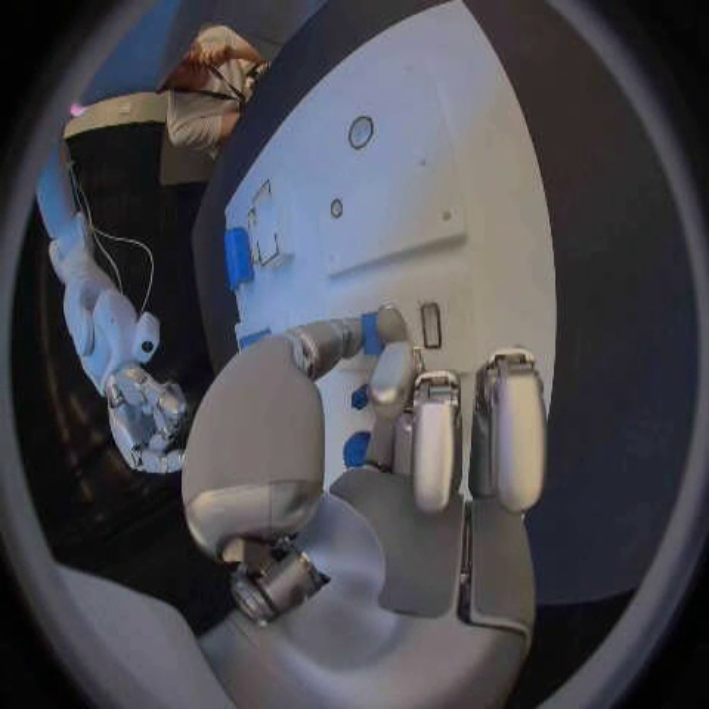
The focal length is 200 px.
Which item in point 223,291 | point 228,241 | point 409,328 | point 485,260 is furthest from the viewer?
point 223,291

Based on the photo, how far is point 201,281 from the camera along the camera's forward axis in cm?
45.0

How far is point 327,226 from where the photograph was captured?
0.489 feet

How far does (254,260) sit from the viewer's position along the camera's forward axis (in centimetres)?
21.9

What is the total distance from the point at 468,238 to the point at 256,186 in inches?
10.06

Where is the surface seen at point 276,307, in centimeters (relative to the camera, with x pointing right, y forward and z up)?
(-9.5, 22.3, 4.4)

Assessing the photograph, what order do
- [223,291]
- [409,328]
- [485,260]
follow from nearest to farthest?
[485,260]
[409,328]
[223,291]

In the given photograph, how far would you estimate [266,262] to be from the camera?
18.8 cm

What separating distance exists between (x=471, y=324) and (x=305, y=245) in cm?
15.2

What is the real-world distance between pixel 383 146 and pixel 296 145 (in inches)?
4.20

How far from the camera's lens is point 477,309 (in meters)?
0.106

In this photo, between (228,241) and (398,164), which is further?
(228,241)

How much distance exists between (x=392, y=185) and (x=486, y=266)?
2.84 inches

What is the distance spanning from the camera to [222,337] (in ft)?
1.308

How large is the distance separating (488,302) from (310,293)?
14.8cm

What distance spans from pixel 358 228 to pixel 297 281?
3.36 inches

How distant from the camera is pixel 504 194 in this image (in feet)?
0.265

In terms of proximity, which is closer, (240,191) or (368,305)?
(368,305)

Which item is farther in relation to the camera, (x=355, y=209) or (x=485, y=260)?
(x=355, y=209)

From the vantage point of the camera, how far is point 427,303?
0.119 metres

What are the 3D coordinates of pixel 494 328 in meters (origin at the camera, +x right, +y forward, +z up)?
(0.082, 0.103, 0.013)

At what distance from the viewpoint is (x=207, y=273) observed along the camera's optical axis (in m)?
0.401

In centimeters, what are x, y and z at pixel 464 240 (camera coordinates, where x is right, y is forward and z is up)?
(6.4, 10.1, 5.4)
